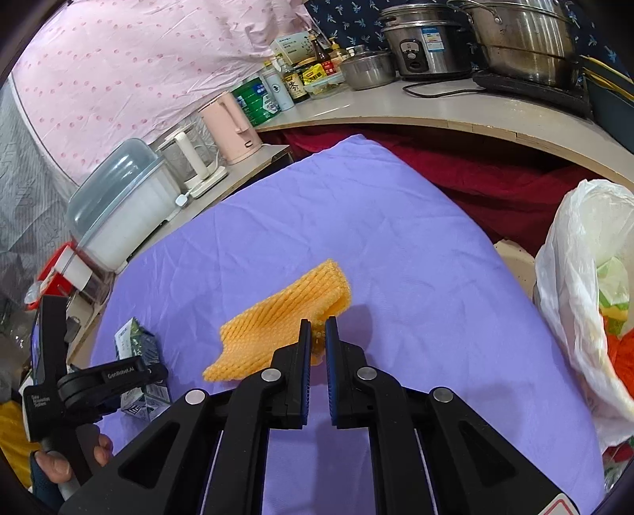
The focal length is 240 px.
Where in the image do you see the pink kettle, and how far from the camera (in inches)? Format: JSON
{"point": [232, 126], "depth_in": 26.3}
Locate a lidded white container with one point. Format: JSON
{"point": [118, 206]}
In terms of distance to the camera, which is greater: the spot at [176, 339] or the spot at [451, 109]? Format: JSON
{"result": "spot at [451, 109]"}
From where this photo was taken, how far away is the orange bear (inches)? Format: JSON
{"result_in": null}
